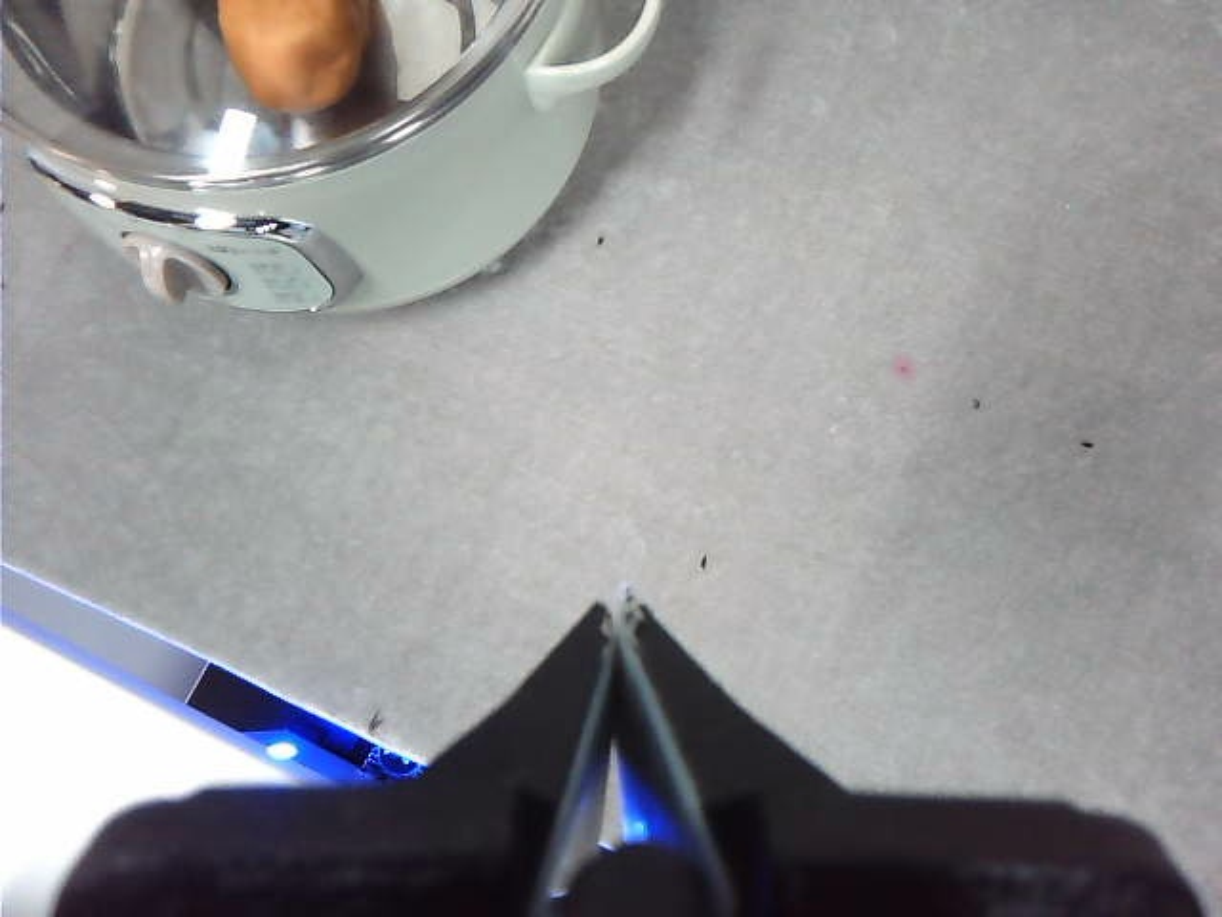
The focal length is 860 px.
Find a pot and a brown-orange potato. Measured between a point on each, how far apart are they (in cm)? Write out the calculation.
Pot: pixel (365, 213), depth ≈ 31.7 cm
Brown-orange potato: pixel (291, 48), depth ≈ 33.9 cm
Difference across the image ≈ 7.9 cm
Depth difference = 33.9 - 31.7 = 2.2 cm
Distance = sqrt(difference across the image^2 + depth difference^2) = sqrt(7.9^2 + 2.2^2) = 8.2 cm
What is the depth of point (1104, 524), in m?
0.398
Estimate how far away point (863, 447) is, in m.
0.407
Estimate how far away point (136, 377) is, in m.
0.419
